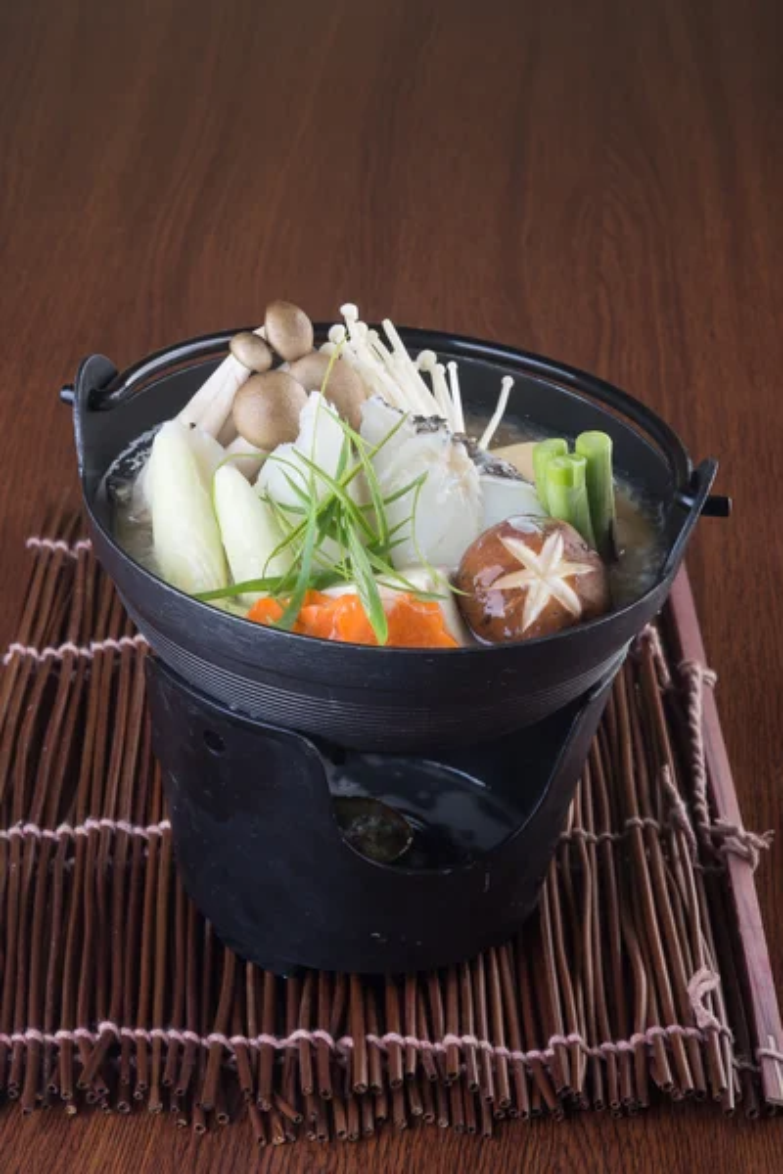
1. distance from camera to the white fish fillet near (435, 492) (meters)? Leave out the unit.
0.695
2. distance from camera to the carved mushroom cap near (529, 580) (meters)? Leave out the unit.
0.666
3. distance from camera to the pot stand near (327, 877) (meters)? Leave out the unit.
0.708
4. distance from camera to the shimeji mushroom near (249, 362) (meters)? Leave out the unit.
0.727
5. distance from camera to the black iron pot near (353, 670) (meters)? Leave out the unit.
0.639
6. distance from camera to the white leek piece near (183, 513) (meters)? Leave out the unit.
0.692
